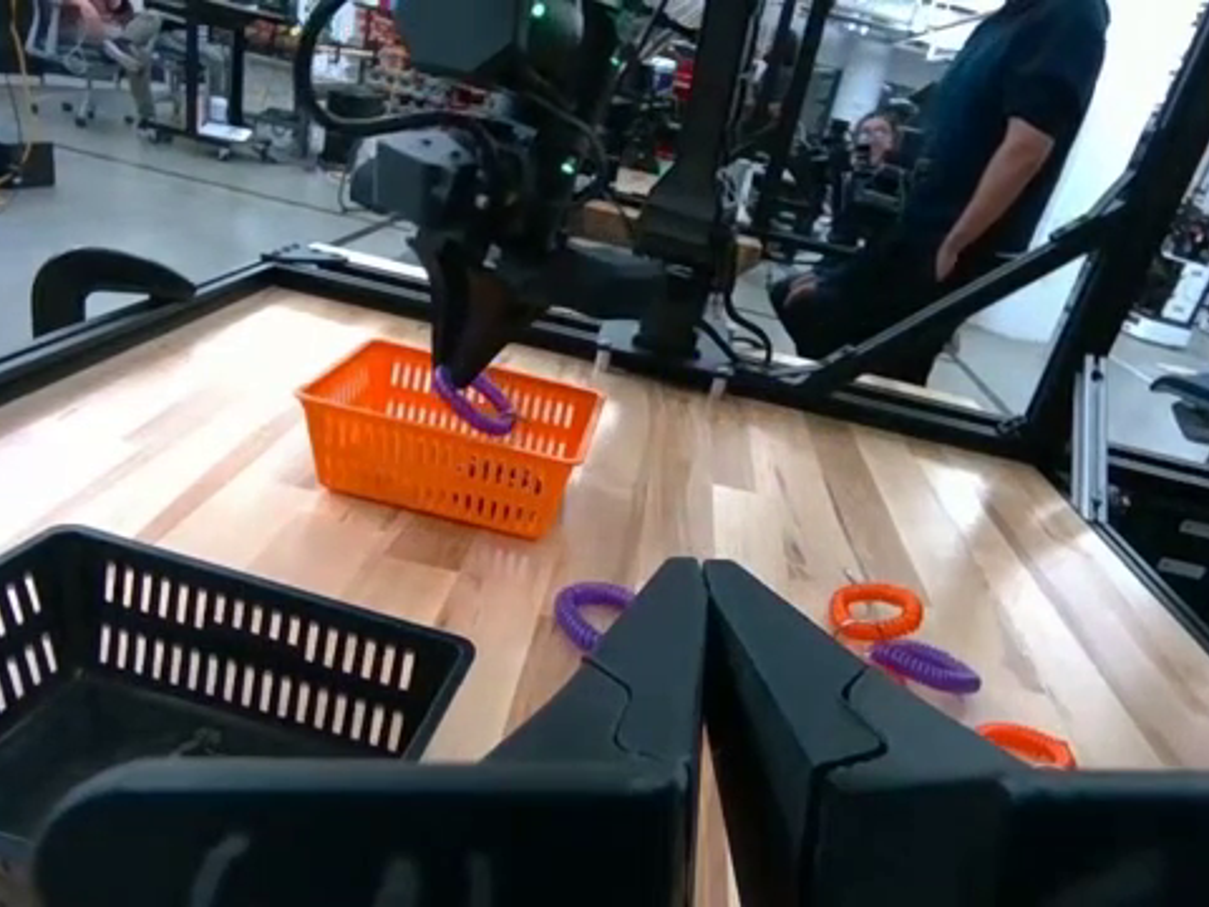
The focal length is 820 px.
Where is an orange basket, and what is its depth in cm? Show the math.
Position in the image: (399, 454)
Opposite edges: (304, 401), (573, 467)
Size in pixels = √((573 − 304)² + (467 − 401)²) = 277 px
Actual size ≈ 14.2 cm
Distance = focal length × actual size / size in pixels = 820 × 14.2 / 277 = 42.0 cm
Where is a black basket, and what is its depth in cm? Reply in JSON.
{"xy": [104, 653], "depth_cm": 29.3}
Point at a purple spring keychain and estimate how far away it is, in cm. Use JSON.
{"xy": [585, 593], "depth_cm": 40.6}
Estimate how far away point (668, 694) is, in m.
0.068
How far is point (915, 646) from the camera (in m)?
0.411
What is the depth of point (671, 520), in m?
0.511
